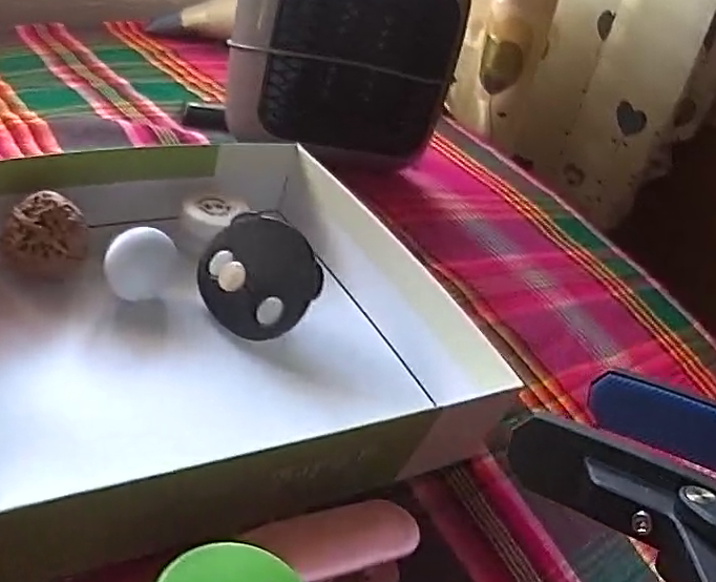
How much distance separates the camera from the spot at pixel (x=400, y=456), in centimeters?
Roughly 17.8 centimeters from the viewpoint.
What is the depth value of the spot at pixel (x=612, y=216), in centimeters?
I'd say 97.8 centimeters.
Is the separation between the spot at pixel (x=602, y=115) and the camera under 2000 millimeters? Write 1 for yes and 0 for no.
1
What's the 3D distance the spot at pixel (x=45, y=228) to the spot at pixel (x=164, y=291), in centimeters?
About 4.8 centimeters apart.
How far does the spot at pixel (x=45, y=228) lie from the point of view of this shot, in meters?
Maybe 0.197 meters.
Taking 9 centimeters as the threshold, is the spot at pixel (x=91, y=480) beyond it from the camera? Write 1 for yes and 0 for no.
1
